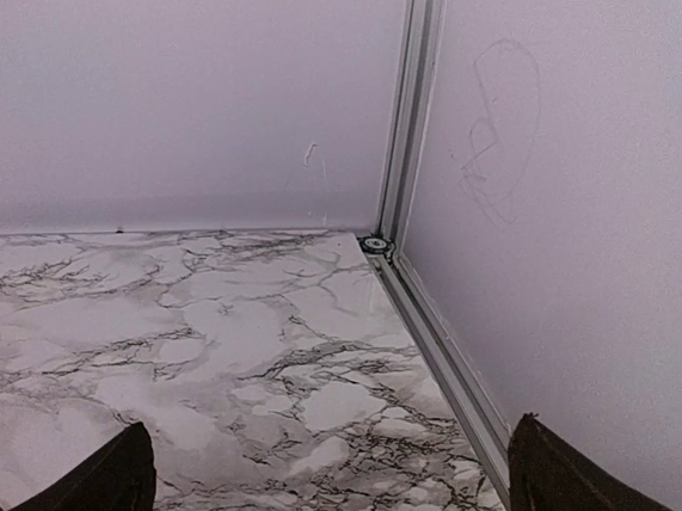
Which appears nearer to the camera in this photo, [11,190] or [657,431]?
[657,431]

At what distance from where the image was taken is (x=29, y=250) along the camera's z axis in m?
0.371

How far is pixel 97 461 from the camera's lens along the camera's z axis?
0.071 meters

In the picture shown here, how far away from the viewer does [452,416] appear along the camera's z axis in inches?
10.39

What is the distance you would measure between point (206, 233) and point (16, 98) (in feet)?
0.957

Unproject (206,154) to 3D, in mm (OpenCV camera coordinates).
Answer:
(-156, -116, 449)

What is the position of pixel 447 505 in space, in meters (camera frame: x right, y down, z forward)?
(0.062, 0.143, 0.201)

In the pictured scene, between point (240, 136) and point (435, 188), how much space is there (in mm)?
228

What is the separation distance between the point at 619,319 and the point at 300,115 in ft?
1.256

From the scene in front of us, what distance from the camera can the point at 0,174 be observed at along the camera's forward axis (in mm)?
384

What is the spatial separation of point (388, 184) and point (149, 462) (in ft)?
1.486

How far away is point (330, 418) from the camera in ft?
0.834

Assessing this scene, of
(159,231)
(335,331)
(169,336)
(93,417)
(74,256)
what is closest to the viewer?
(93,417)

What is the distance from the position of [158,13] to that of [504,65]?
0.352 meters

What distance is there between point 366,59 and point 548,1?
0.779 feet

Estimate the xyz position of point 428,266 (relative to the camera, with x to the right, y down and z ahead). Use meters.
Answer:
(0.099, 0.013, 0.461)

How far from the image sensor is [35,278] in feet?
1.084

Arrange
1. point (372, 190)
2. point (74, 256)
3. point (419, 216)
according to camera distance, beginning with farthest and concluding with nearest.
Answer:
point (372, 190)
point (419, 216)
point (74, 256)

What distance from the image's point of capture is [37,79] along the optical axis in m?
0.349

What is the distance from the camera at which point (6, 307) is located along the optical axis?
11.30 inches

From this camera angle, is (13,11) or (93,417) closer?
(93,417)

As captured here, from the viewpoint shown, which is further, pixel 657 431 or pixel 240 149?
pixel 240 149

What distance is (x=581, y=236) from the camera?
0.241m
